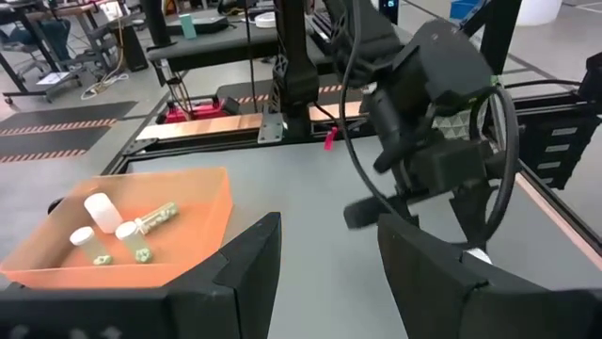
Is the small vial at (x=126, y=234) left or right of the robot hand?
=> left
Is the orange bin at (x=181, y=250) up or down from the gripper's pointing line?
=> down
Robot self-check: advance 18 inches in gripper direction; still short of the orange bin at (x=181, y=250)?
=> No.
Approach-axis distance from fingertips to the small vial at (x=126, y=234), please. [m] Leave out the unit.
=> 0.248
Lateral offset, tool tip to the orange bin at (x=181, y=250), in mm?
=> 188 left
